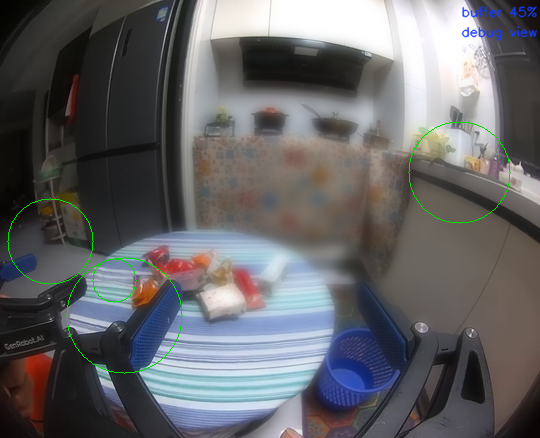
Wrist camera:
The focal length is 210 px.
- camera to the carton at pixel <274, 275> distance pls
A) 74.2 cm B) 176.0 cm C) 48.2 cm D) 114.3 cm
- C
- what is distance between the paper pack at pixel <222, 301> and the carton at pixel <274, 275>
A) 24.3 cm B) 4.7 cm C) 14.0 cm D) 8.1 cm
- C
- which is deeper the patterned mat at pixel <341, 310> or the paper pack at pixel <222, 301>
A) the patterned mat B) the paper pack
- A
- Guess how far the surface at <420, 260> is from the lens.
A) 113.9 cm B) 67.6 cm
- B
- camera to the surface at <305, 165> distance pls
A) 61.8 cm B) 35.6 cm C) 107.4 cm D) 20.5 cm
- C
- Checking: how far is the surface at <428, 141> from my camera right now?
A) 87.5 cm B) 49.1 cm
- A
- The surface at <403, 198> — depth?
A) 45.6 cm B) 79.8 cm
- B
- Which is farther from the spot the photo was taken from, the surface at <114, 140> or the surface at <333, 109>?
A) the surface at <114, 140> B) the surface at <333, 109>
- B
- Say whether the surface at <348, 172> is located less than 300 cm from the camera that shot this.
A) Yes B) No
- A
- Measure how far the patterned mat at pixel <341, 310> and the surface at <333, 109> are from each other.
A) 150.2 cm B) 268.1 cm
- A
